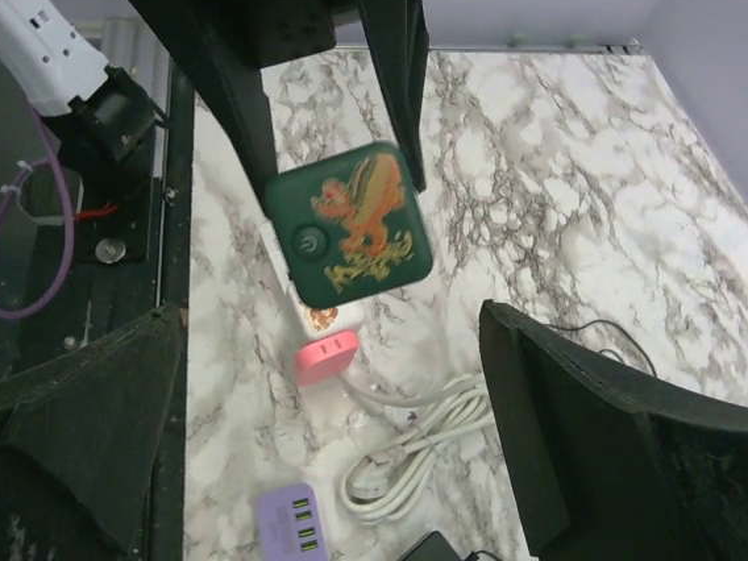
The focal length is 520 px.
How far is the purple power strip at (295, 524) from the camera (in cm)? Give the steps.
Physical size: about 4.8 cm
Edges: (260, 532), (321, 520)
Size in the image = sqrt((321 - 260)^2 + (532 - 520)^2) = 62 px
Distance = focal length * physical size / size in the image = 520 * 4.8 / 62 = 40.3 cm
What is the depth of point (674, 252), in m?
0.63
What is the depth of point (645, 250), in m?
0.62
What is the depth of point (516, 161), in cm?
67.4
